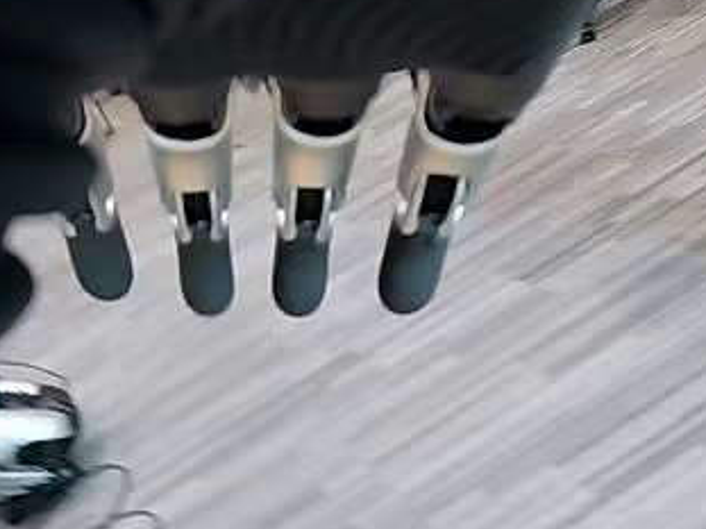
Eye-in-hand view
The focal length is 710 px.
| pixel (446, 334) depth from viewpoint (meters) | 1.32 |
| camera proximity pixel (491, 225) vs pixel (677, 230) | pixel (677, 230) |
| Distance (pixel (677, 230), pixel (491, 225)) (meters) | 0.35 |
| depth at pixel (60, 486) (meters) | 1.32 |
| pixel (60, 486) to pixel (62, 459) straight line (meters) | 0.06 |
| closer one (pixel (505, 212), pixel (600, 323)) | pixel (600, 323) |
